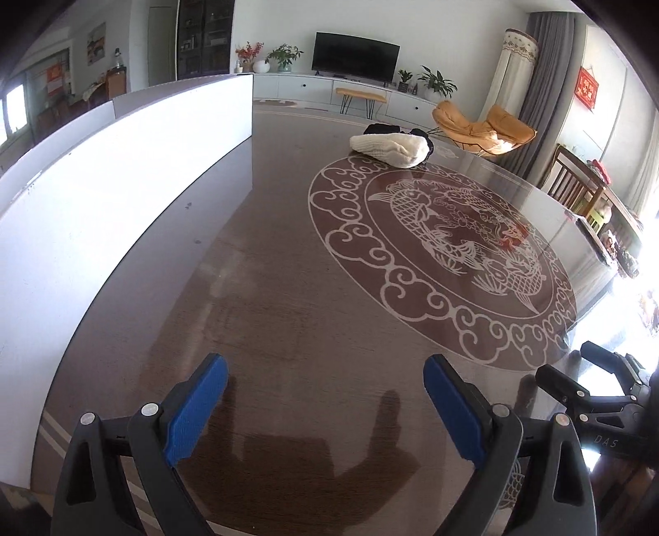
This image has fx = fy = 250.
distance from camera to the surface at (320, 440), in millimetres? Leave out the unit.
106

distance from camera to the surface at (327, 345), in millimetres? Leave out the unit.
139

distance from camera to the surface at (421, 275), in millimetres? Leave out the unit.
181

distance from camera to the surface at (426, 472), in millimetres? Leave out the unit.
98

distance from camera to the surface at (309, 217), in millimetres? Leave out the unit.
206

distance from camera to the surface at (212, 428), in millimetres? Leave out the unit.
101

